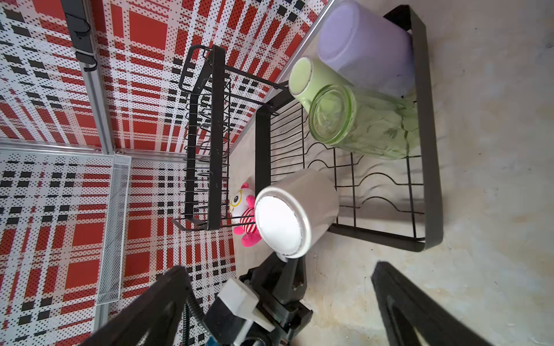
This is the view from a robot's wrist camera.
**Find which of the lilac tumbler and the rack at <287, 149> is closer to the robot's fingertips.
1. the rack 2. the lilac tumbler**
2.

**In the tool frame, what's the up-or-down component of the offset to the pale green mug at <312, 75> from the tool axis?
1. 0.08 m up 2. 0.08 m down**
1.

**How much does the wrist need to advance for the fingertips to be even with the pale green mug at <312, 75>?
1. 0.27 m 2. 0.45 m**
1.

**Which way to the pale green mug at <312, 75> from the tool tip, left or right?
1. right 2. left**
1.

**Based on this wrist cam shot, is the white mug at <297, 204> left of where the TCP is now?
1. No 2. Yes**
1.

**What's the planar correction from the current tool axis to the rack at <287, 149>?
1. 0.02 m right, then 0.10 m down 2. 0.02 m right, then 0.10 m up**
1.

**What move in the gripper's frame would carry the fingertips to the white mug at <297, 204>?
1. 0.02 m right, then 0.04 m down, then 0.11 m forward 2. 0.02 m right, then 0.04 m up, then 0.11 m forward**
1.

